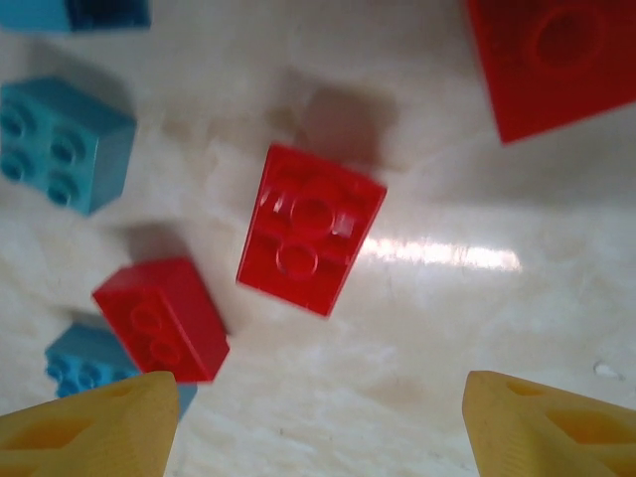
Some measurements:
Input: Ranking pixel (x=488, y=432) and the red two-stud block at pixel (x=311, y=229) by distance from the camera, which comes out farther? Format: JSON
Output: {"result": "red two-stud block at pixel (x=311, y=229)"}
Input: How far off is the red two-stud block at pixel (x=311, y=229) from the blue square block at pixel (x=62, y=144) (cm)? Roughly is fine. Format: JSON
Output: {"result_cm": 8}
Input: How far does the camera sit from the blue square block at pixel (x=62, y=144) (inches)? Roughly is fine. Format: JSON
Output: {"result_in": 5}
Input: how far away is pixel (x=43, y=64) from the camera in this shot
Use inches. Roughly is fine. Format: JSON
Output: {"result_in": 5}
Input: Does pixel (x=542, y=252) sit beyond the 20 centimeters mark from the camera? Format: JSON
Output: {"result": false}
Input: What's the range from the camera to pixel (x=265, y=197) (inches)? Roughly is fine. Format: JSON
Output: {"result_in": 4}
